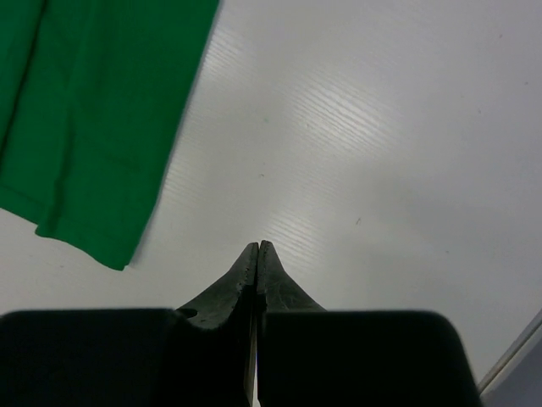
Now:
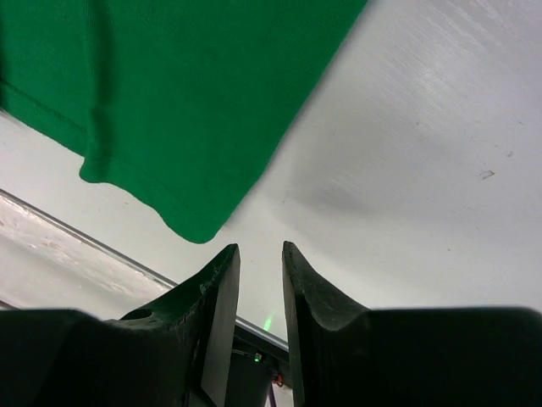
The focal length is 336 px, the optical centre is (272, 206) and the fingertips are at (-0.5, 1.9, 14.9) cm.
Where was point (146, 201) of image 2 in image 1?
[80, 245]
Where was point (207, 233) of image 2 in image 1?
[124, 257]
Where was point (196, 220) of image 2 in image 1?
[116, 247]
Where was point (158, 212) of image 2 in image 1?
[87, 252]
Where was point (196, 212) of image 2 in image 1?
[116, 242]
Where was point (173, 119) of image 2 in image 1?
[103, 180]
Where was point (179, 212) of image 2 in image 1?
[104, 244]
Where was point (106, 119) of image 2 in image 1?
[62, 187]
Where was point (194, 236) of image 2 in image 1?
[115, 261]
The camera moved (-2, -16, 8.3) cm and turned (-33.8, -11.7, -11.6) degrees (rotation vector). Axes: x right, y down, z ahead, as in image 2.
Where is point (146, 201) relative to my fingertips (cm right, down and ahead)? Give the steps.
In image 1: (80, 245)
Lens distortion: small
Corrected for the turn = (80, 245) rotated by (33.8, 11.7, 11.6) degrees = (161, 3)
Disparity in y = 3 - 201 = -198 px
Pixels from centre = 3 - 206 = -203 px
Depth = (focal length * move down - pixels from centre * move ahead) / disparity = (336 * (-16) - (-203) * 8.3) / (-198) = (-5376 - (-1684.9)) / (-198) = -3691.1 / (-198) = 18.6 cm
Right of the camera = (x - centre x) * depth / focal length = (146 - 272) * 18.6 / 336 = -7.0 cm
Down from the camera = (y - centre y) * depth / focal length = (201 - 206) * 18.6 / 336 = -0.3 cm
Offset = (right, down, depth) - fingertips = (-7.0, -0.3, 18.6) - (-0.5, 1.9, 14.9) = (-6.5, -2.2, 3.7) cm
Is that point where the fingertips would close? no
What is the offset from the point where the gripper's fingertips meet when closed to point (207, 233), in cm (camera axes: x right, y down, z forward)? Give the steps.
In image 1: (124, 257)
Lens distortion: small
Corrected for the turn = (124, 257) rotated by (33.8, 11.7, 11.6) degrees = (203, 26)
Disparity in y = 26 - 233 = -207 px
Pixels from centre = 26 - 206 = -180 px
Depth = (focal length * move down - pixels from centre * move ahead) / disparity = (336 * (-16) - (-180) * 8.3) / (-207) = (-5376 - (-1494)) / (-207) = -3882 / (-207) = 18.8 cm
Right of the camera = (x - centre x) * depth / focal length = (207 - 272) * 18.8 / 336 = -3.6 cm
Down from the camera = (y - centre y) * depth / focal length = (233 - 206) * 18.8 / 336 = 1.5 cm
Offset = (right, down, depth) - fingertips = (-3.6, 1.5, 18.8) - (-0.5, 1.9, 14.9) = (-3.1, -0.4, 3.9) cm
Is that point where the fingertips would close? no
